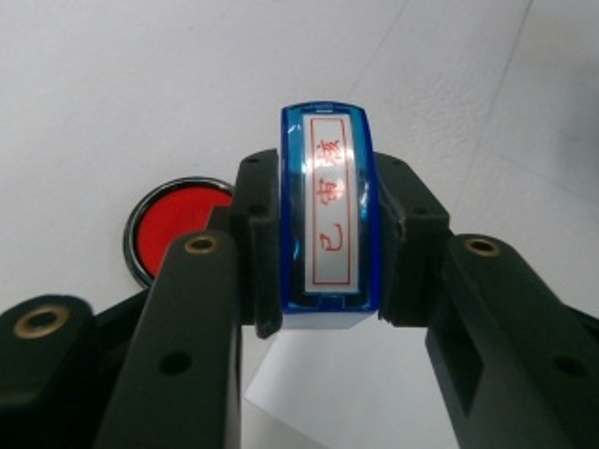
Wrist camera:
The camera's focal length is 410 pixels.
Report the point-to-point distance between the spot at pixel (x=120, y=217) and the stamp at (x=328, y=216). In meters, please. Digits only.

0.152

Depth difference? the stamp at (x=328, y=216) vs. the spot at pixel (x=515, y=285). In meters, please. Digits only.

0.027

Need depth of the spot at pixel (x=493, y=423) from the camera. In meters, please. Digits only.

0.061

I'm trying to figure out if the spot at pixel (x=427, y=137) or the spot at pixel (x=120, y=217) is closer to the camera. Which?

spot at pixel (x=120, y=217)

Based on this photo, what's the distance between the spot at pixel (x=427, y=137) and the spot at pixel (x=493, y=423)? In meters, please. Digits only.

0.230

